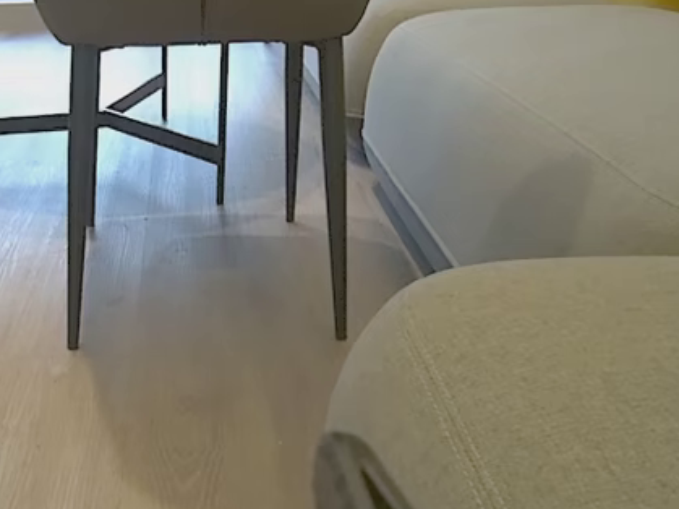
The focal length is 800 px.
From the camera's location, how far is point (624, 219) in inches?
30.48

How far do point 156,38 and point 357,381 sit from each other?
0.602 metres

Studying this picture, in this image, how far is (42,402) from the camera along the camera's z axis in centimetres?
95.6

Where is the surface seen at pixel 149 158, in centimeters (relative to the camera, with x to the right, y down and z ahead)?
(-43.8, -23.0, 183.6)

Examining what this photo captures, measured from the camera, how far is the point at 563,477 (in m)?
0.372

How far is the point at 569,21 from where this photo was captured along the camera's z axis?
137.2 centimetres

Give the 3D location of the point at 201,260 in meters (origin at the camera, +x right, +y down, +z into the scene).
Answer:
(-0.234, 0.007, 1.357)

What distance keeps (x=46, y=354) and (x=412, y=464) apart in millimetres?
764

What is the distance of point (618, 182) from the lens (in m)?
0.804

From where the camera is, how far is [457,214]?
1160 millimetres

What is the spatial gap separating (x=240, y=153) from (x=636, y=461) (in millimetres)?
1580

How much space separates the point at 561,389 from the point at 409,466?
85 millimetres

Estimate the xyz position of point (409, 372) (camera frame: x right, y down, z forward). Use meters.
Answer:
(0.040, 0.070, 0.492)

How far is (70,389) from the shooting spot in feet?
3.239

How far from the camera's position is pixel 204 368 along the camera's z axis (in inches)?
41.48

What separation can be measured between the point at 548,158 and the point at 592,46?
1.137 ft

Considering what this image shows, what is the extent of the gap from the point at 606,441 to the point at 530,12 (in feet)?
3.961

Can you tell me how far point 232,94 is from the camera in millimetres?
2285
